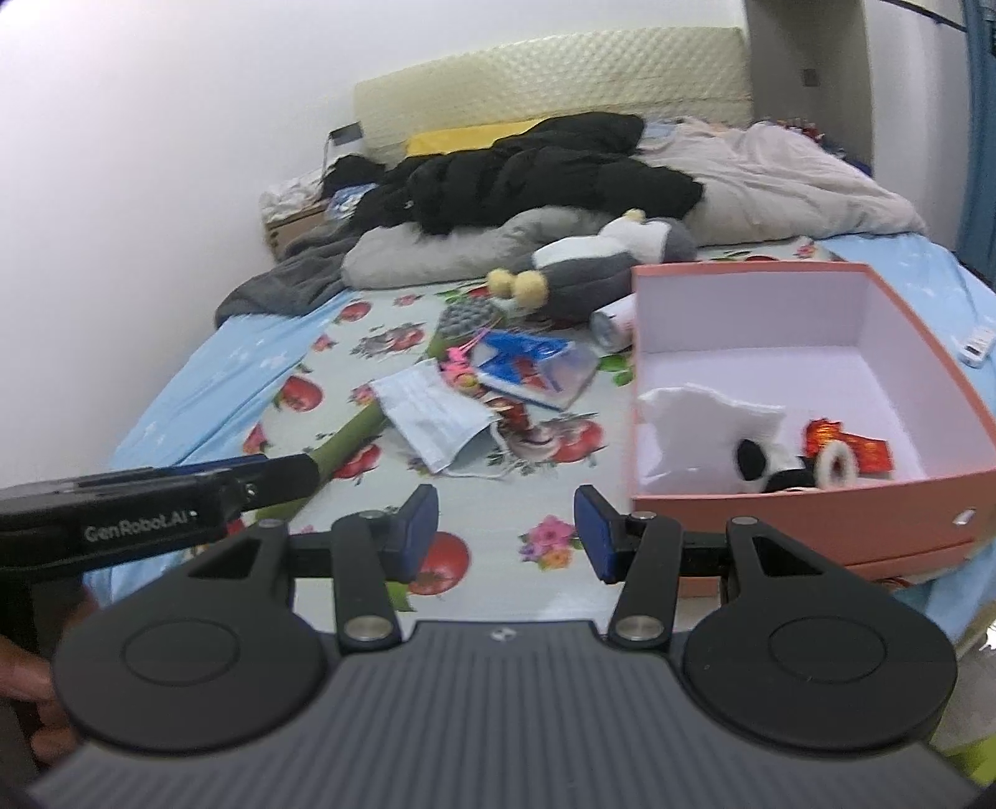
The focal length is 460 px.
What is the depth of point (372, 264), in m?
0.916
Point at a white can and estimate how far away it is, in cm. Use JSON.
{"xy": [614, 321], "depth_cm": 55.3}
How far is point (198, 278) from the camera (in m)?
1.482
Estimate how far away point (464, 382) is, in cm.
52.1
